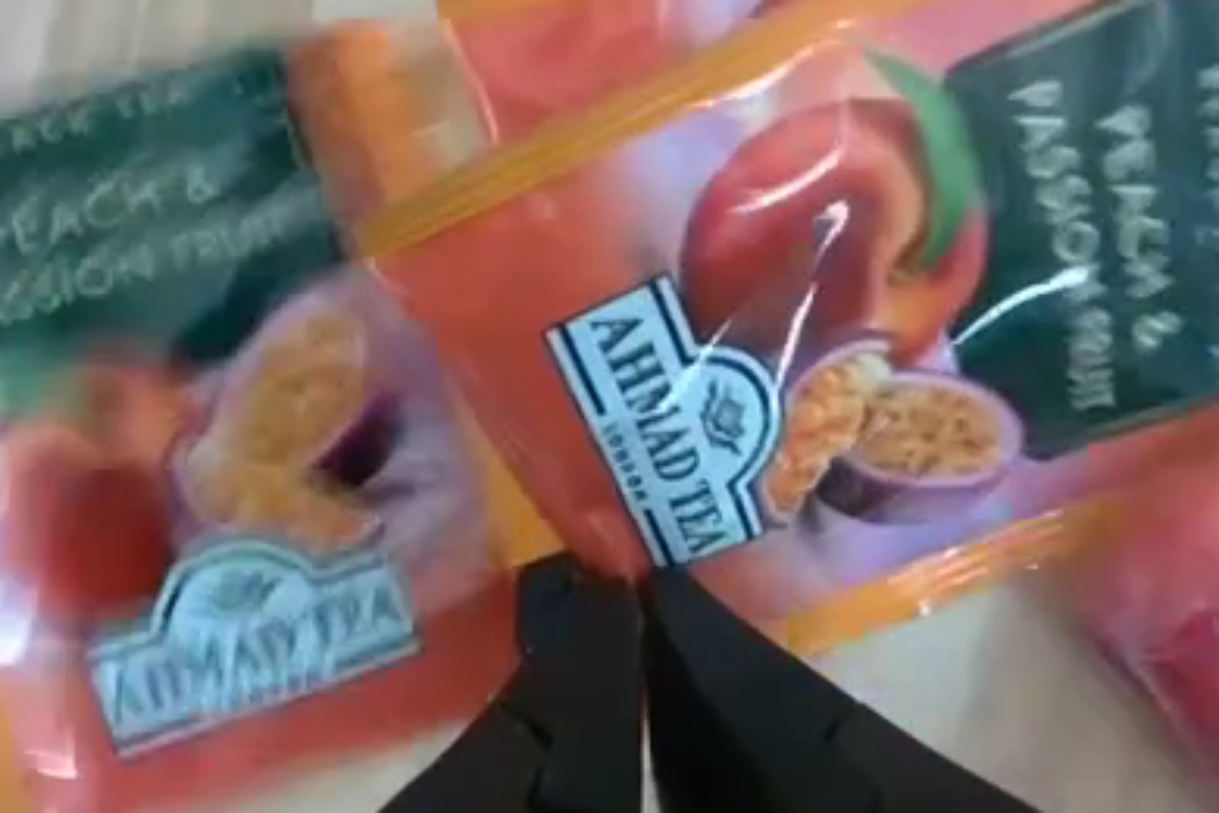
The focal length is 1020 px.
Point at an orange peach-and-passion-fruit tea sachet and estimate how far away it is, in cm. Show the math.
Location: (839, 301)
Edge pixels: (782, 2), (1071, 539)
Size in the image = √((1071 - 782)² + (539 - 2)²) = 610 px
True size ≈ 6.2 cm
Depth = focal length × true size / size in the image = 1020 × 6.2 / 610 = 10.4 cm
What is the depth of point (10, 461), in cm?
10.6
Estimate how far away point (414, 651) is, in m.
0.107
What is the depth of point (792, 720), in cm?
7.2
